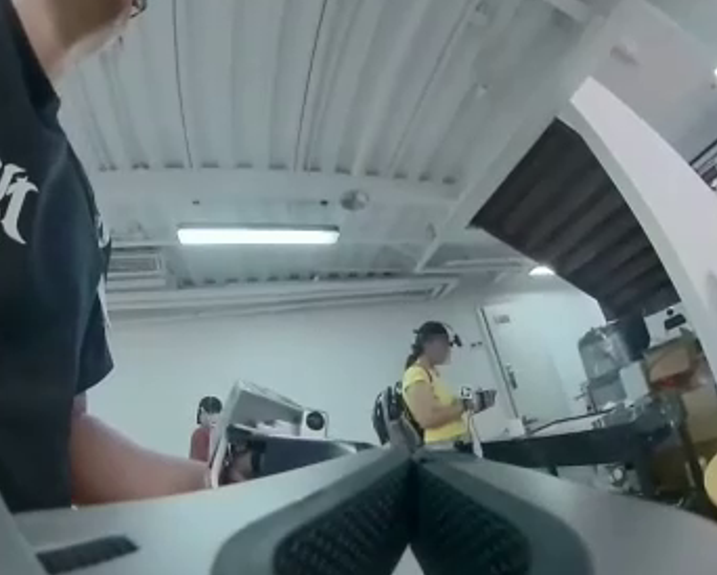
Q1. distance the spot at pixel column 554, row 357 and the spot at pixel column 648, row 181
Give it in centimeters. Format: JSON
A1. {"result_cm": 323.5}

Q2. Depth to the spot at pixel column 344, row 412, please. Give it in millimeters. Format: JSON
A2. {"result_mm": 3132}

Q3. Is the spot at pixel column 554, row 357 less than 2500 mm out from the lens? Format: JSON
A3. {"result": false}

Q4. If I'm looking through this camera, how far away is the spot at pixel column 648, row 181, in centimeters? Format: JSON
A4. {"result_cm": 134.5}

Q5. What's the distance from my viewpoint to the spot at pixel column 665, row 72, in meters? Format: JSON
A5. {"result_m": 3.389}

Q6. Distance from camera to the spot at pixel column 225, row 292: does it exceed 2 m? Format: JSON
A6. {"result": true}

